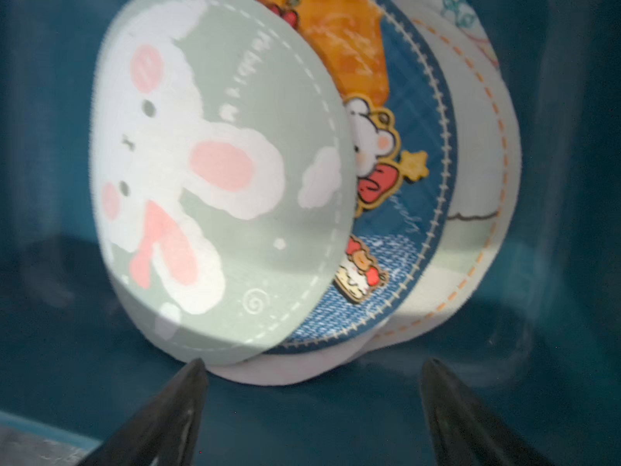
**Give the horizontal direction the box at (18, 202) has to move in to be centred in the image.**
right

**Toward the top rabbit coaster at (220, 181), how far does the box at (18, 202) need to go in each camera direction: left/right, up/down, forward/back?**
right 14.8 centimetres / up 0.6 centimetres / back 4.2 centimetres

